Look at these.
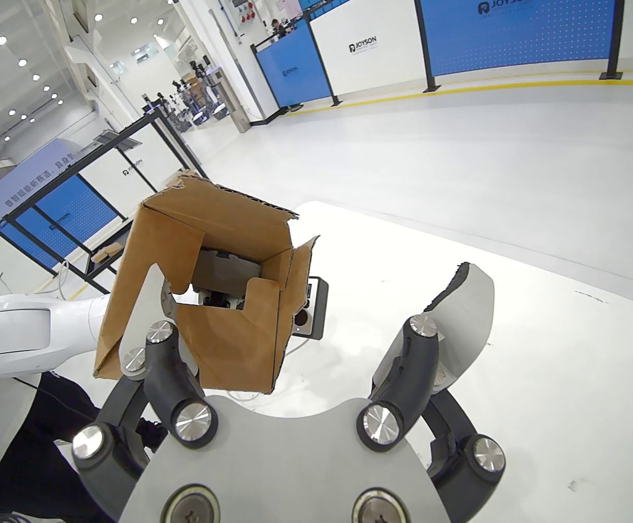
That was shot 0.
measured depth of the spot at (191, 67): 12.5 feet
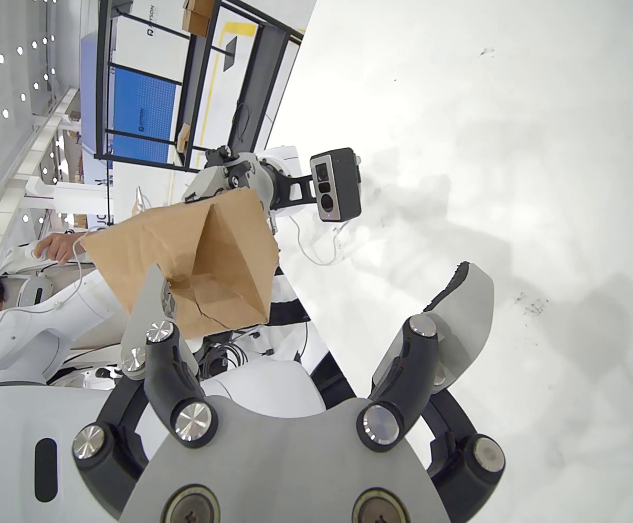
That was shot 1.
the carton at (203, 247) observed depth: 0.5 feet
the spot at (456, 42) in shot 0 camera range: 6.3 feet
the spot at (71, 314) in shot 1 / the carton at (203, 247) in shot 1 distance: 1.5 feet
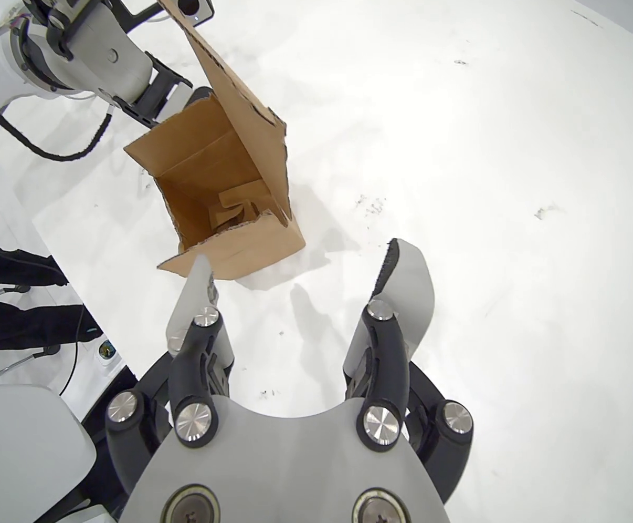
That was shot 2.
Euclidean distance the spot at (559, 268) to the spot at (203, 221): 1.0 feet
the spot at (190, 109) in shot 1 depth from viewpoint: 4.0 feet
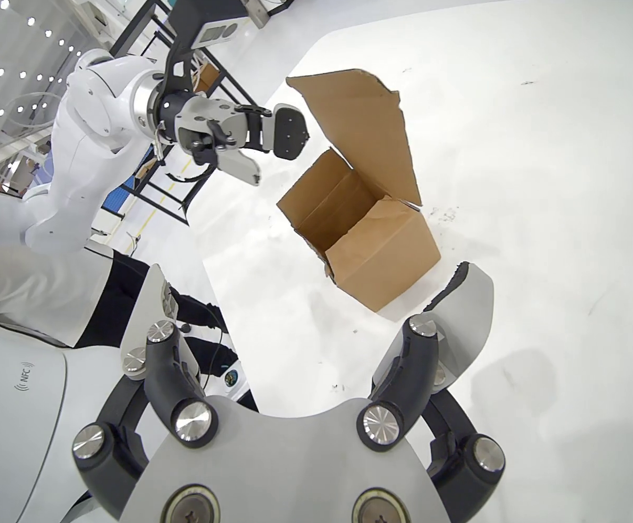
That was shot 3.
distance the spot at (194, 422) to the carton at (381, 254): 0.5 feet
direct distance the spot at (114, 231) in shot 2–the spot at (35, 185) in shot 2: 0.6 feet
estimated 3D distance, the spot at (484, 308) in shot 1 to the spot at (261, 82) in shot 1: 4.7 feet
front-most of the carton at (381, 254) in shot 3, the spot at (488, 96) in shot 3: The carton at (381, 254) in shot 3
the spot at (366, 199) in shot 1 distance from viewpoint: 1.3 feet
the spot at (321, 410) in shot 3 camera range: 0.8 feet
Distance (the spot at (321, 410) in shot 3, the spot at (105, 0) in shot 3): 20.3 feet
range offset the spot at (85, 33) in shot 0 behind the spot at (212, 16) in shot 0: 1.9 feet
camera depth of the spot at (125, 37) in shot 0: 11.5 feet
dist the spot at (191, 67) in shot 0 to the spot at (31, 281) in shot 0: 12.9 feet
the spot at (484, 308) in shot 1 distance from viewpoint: 0.3 feet
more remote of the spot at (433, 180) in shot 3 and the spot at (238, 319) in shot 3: The spot at (238, 319) in shot 3
